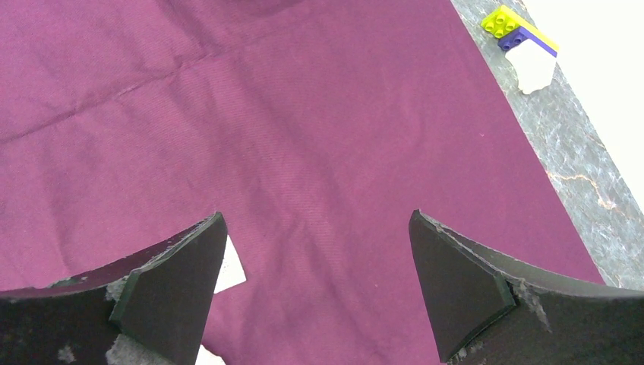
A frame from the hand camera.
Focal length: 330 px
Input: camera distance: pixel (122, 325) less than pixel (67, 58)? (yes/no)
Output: Yes.
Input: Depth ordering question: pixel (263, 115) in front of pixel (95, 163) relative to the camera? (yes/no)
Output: No.
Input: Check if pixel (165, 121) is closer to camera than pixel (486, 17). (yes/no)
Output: Yes.
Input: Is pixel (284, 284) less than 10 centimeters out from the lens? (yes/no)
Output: No.
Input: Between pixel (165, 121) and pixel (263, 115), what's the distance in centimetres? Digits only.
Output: 8.3
